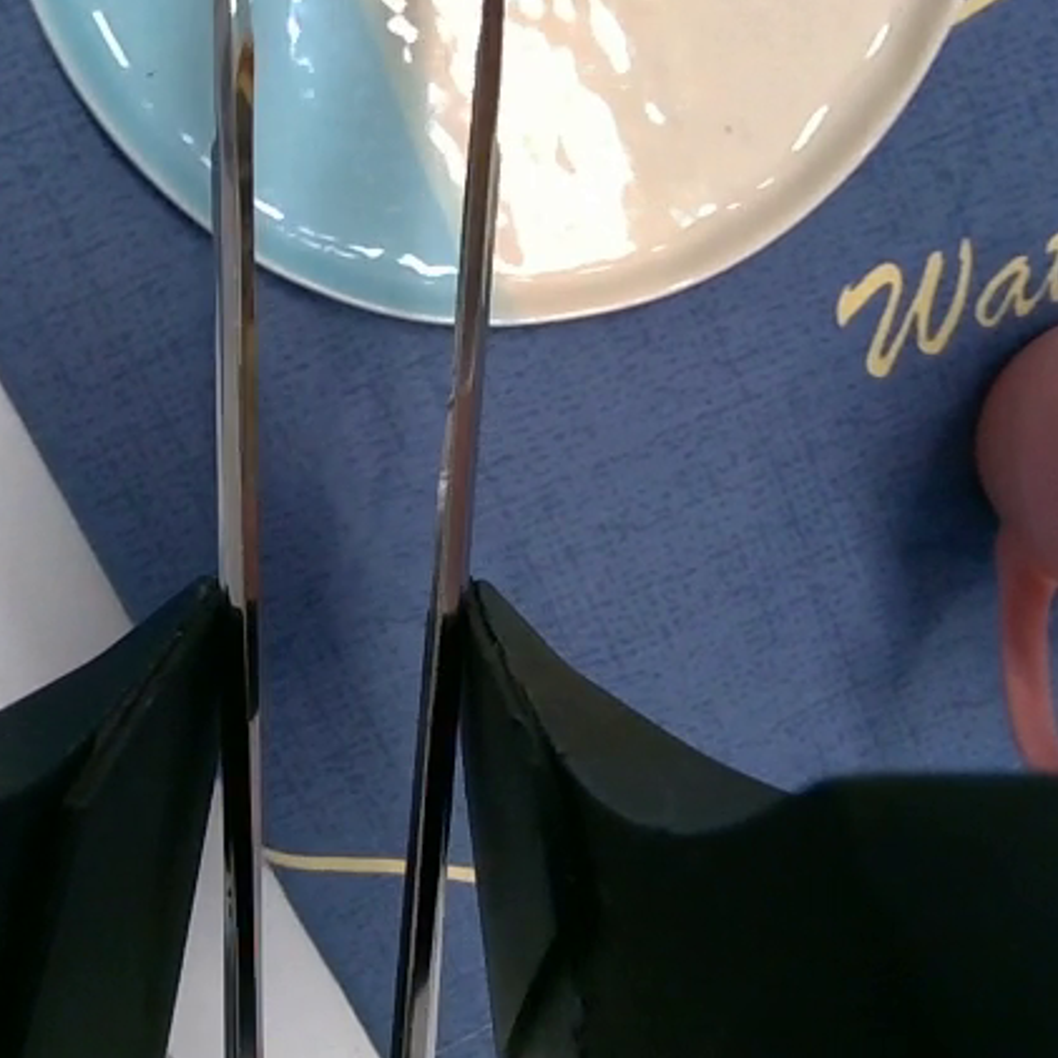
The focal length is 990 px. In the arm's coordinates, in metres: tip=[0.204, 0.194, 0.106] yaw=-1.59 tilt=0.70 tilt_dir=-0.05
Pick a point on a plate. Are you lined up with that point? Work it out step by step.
Plate: pixel (722, 33)
Where the gripper would land if it went straight down: (349, 491)
Gap right in the picture ≈ 0.081 m
Gap up in the picture ≈ 0.103 m
Picture right, in the arm's axes = (cos(yaw), sin(yaw)) = (cos(-1.59), sin(-1.59)) = (-0.019, -1.000)
Picture up, in the arm's axes = (-sin(yaw), cos(yaw)) = (1.000, -0.019)
Move = gap right × picture right + gap up × picture up = 0.081 × (-0.019, -1.000) + 0.103 × (1.000, -0.019) = (0.101, -0.083) m
Target = tip + move = (0.204, 0.194) + (0.101, -0.083) = (0.305, 0.111) m
Distance to move = √(0.101² + (-0.083)²) = 0.131 m
Lined up (within 0.02 m)? 0.131 ≥ 0.02, so no
